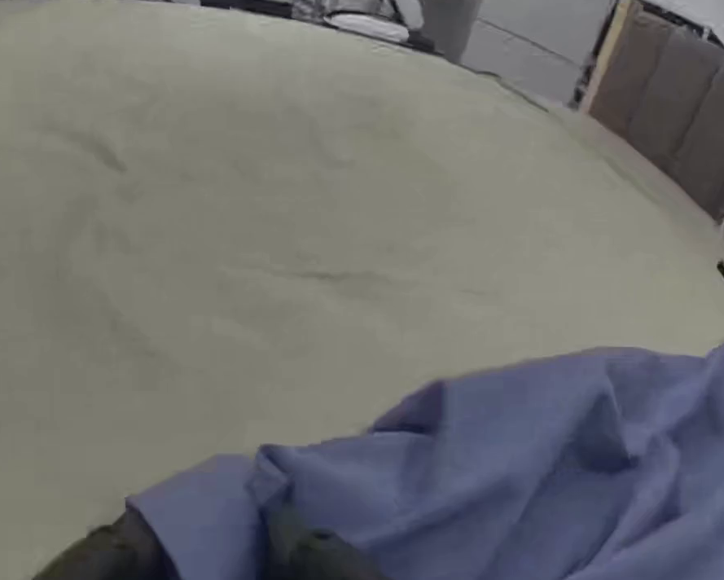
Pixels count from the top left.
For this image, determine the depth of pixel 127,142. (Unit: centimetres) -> 26.3
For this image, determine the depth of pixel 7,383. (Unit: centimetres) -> 11.9
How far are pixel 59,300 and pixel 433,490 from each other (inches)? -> 5.9
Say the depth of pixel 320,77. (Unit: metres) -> 0.505
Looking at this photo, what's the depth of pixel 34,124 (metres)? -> 0.252
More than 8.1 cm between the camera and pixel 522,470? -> Yes.
